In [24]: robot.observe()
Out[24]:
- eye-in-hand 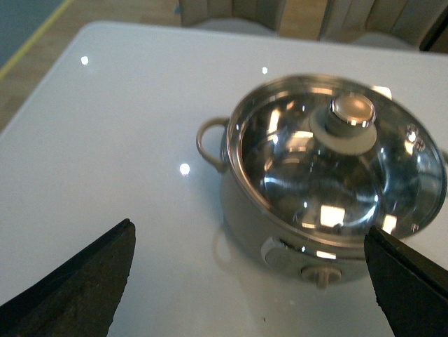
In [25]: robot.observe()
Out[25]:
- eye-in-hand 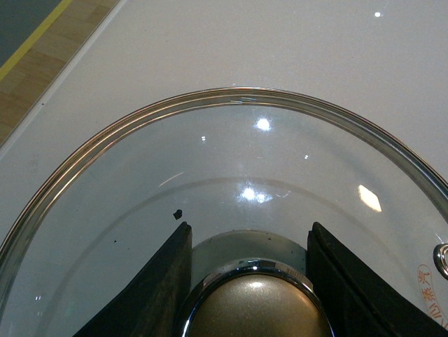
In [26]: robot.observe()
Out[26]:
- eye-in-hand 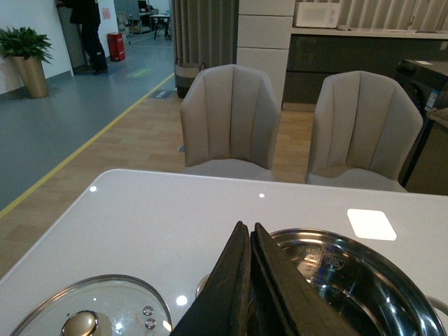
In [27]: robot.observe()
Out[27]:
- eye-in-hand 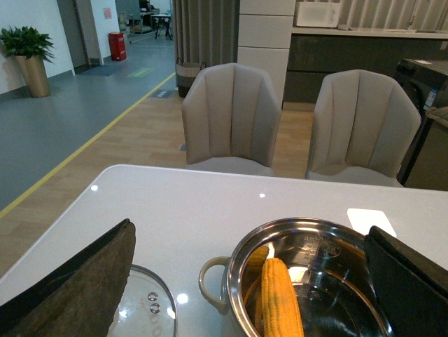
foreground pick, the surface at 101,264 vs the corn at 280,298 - The surface at 101,264
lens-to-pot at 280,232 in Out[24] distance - 249 mm
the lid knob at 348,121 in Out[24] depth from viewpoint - 266 mm
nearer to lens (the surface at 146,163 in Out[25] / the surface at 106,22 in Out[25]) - The surface at 146,163 in Out[25]
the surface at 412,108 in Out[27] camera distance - 1195 mm
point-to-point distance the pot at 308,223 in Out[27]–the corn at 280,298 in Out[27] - 129 mm
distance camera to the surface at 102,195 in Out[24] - 428 mm
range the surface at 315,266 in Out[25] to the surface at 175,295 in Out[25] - 44 mm
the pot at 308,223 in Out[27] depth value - 415 mm
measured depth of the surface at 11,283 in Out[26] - 491 mm
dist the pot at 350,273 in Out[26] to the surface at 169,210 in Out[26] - 431 mm
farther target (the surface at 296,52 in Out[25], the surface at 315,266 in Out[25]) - The surface at 296,52 in Out[25]
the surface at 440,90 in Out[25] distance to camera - 225 mm
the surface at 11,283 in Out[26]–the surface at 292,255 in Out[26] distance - 489 mm
